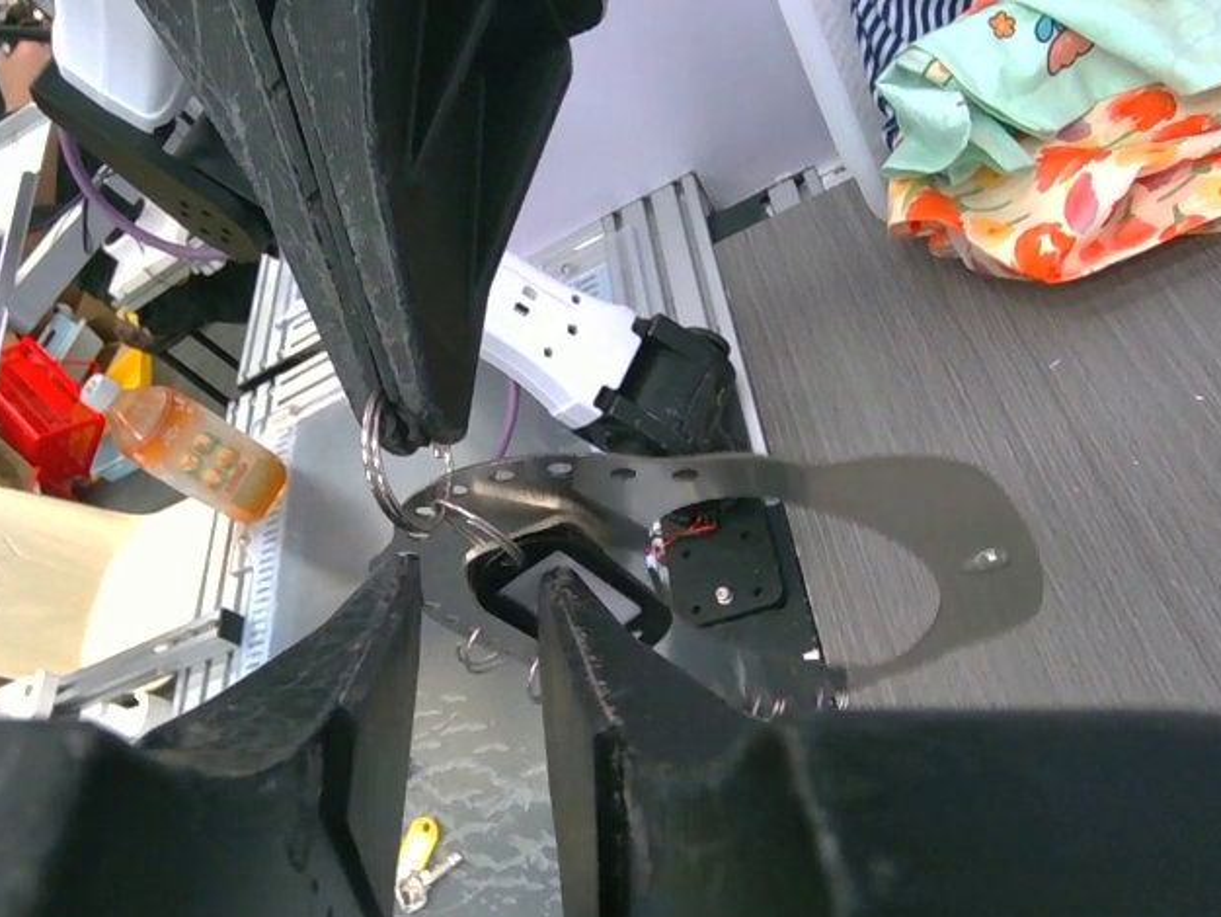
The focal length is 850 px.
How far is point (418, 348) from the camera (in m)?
0.119
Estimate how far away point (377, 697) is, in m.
0.100
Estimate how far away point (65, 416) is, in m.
2.893
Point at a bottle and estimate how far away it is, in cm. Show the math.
Pixel: (178, 439)
Opposite edges: (86, 382), (274, 503)
Size in the image = √((274 − 86)² + (503 − 382)²) = 224 px
Physical size ≈ 20.3 cm
Depth = focal length × physical size ÷ size in the image = 850 × 20.3 ÷ 224 = 77.0 cm
